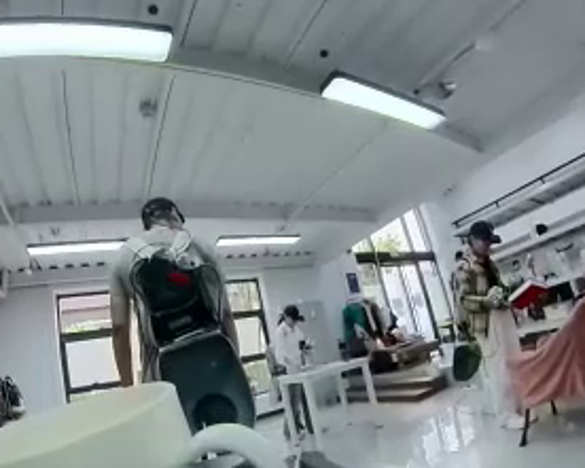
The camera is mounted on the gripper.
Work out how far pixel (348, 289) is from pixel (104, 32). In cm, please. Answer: 539.6
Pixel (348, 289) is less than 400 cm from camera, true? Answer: No
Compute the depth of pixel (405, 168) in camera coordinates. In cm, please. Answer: 398.3
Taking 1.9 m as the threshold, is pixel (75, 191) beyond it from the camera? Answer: Yes
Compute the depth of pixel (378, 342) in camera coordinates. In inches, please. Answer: 211.9
